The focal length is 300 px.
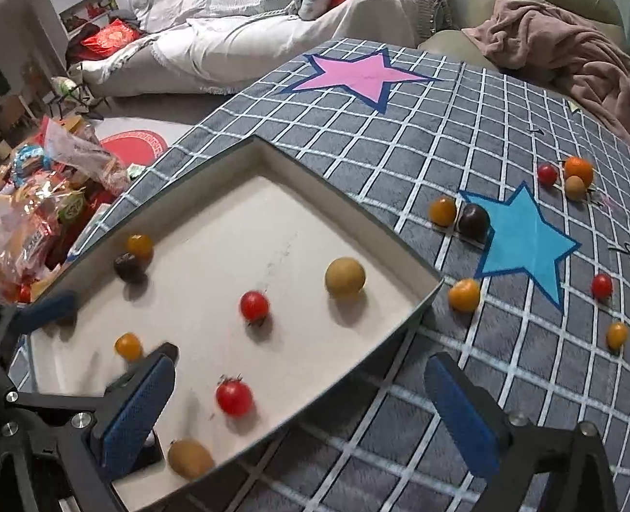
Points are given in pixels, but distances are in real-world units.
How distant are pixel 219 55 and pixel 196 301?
4.046 ft

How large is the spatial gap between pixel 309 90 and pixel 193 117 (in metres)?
1.338

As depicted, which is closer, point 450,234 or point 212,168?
point 450,234

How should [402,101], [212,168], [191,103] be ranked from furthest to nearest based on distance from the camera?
[191,103] → [402,101] → [212,168]

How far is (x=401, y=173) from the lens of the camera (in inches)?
10.06

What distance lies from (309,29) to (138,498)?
114.5 centimetres

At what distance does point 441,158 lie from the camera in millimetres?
263

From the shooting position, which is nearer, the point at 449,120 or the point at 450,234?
the point at 450,234

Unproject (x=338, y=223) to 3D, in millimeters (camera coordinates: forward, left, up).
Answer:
(225, -18, 24)

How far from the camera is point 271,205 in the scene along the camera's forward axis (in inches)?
9.64

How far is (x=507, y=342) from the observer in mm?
165

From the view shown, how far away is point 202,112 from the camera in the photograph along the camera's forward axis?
1.424 m

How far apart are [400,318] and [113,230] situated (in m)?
0.240

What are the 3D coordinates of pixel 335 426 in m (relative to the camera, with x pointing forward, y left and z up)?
(0.152, -0.013, -0.098)

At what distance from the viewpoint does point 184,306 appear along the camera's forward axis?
0.202m

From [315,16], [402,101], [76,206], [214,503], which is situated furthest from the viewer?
[315,16]

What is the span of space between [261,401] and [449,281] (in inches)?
5.84

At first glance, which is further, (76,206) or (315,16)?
(315,16)

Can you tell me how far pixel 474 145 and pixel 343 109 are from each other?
0.512 ft

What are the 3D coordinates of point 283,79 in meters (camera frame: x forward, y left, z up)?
(0.387, 0.043, 0.264)

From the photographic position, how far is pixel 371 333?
0.179 m

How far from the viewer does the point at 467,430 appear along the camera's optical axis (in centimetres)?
6.9

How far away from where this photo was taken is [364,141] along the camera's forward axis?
0.939ft
